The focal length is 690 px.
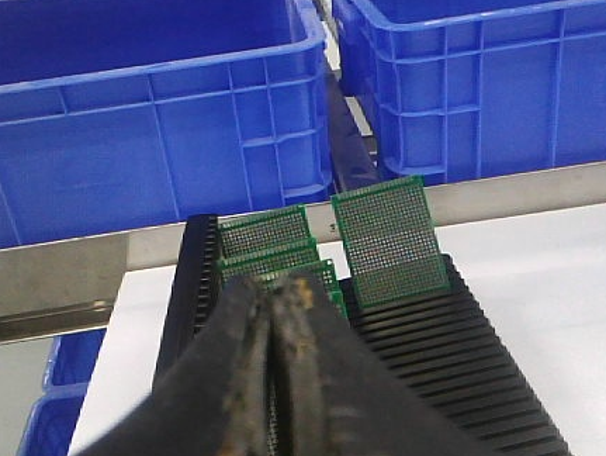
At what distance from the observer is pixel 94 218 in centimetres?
59.5

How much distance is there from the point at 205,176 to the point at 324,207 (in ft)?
0.345

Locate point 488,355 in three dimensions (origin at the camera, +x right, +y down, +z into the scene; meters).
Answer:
(0.099, 0.067, 0.385)

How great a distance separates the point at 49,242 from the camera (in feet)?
1.943

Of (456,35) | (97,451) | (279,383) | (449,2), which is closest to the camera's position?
(97,451)

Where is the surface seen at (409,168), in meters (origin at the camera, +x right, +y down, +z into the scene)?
(0.093, -0.052, 0.602)

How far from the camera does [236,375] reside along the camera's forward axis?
8.3 cm

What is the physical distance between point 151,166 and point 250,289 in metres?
0.479

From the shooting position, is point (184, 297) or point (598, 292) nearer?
point (184, 297)

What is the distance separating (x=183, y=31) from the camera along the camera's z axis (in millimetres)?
810

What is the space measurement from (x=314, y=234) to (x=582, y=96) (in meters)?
0.251

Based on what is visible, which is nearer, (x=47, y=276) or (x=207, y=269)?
(x=207, y=269)

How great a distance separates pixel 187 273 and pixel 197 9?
500 millimetres

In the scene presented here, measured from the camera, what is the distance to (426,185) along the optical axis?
0.607 meters

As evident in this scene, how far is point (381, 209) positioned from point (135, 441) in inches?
15.29

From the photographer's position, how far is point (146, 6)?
31.14 inches

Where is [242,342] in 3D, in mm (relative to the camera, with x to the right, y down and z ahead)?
(-8, 15, 93)

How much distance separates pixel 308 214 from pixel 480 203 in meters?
0.150

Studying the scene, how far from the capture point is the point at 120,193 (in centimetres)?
58.4

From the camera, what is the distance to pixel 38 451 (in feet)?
3.160

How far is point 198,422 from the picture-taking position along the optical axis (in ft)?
0.230

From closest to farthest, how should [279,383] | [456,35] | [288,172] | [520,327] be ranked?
[279,383] → [520,327] → [456,35] → [288,172]

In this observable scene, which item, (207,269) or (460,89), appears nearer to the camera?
(207,269)
